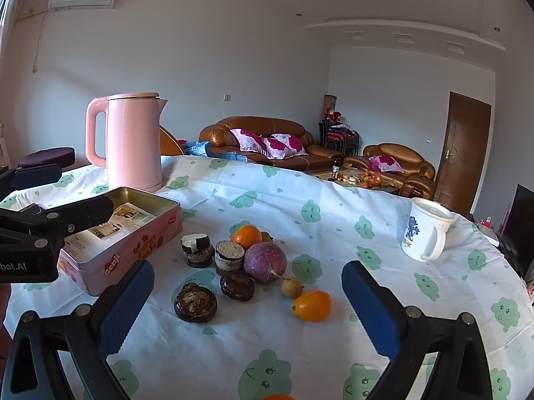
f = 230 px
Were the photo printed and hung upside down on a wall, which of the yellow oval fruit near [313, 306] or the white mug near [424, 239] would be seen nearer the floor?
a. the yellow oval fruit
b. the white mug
b

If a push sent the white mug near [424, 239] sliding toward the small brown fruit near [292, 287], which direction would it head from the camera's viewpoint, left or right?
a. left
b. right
a

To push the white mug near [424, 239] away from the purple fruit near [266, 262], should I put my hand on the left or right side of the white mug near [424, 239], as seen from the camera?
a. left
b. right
a

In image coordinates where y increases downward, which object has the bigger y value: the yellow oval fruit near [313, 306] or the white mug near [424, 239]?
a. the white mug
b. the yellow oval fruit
b

